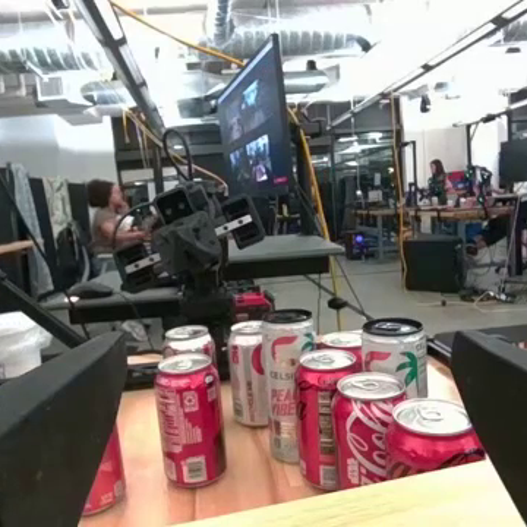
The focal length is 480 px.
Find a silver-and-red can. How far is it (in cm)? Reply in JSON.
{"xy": [245, 343], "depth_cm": 57.3}
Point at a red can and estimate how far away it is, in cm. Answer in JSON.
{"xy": [434, 444], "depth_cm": 31.1}
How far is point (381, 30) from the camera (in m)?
4.477
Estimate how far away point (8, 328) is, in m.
0.781
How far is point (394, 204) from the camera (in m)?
5.367
